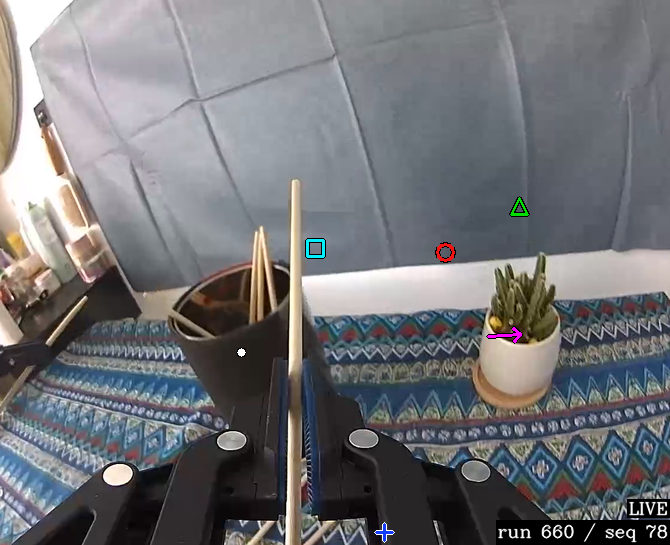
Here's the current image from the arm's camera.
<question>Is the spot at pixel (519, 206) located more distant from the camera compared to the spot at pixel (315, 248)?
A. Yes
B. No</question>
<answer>B.</answer>
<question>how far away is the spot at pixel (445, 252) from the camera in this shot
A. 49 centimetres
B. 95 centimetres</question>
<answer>A.</answer>
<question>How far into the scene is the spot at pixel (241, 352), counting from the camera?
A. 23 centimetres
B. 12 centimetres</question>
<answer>A.</answer>
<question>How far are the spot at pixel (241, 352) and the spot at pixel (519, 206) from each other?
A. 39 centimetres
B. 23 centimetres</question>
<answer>A.</answer>
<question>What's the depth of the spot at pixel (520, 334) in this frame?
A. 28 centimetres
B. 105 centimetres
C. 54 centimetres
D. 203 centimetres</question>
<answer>A.</answer>
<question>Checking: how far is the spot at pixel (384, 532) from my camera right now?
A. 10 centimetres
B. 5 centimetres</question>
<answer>B.</answer>
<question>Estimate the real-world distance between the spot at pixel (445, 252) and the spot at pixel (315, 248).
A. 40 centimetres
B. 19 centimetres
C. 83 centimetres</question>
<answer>B.</answer>
